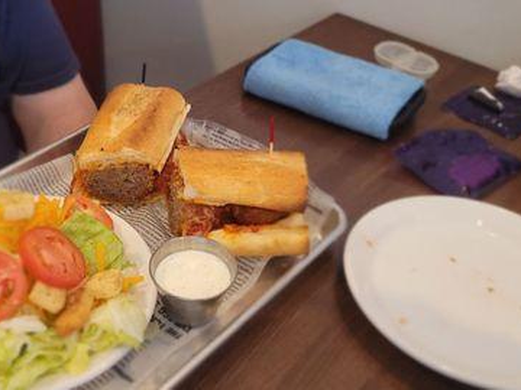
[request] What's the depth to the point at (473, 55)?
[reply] Approx. 1.004 metres
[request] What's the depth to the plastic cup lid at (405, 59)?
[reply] Approx. 0.974 metres
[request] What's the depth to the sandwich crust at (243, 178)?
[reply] Approx. 0.714 metres
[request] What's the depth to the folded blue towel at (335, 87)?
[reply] Approx. 0.864 metres
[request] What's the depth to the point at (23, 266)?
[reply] Approx. 0.590 metres
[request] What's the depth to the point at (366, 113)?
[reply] Approx. 0.840 metres
